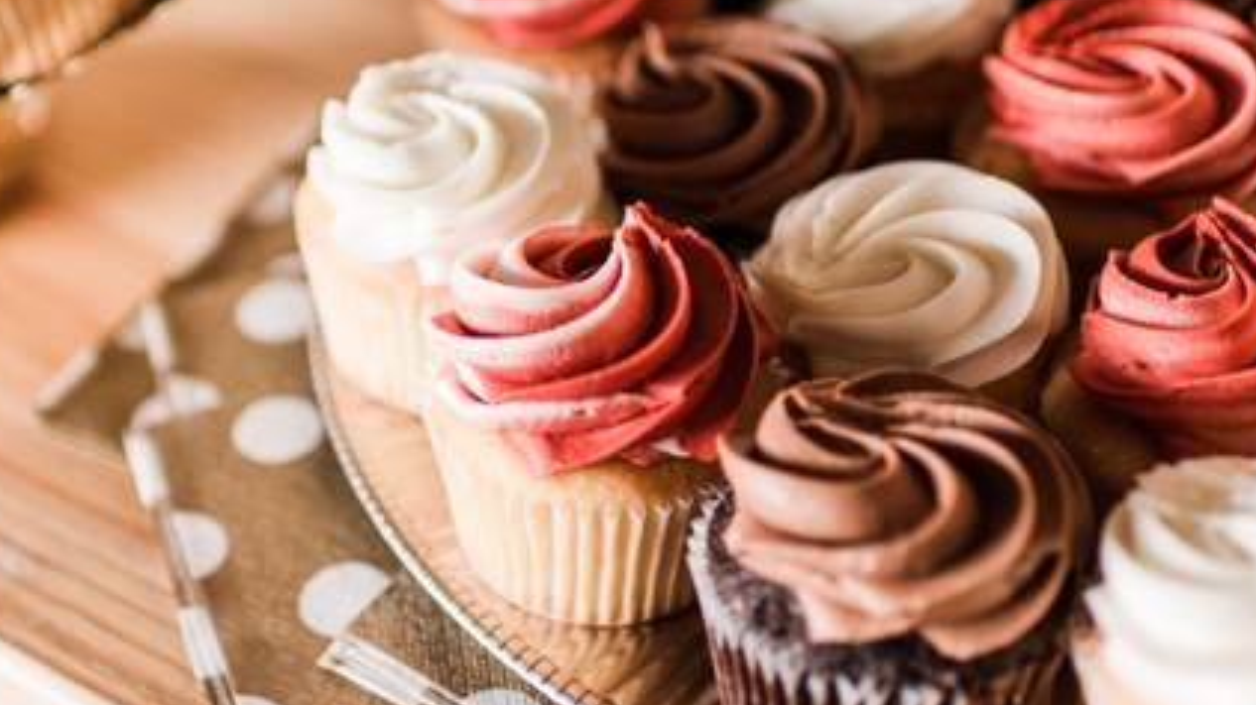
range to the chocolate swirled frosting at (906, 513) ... 0.429 meters.
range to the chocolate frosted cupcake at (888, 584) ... 0.427 meters.
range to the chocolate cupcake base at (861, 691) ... 0.433 meters.
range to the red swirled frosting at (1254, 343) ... 0.460 meters.
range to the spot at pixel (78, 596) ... 0.539 meters.
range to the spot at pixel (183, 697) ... 0.517 meters.
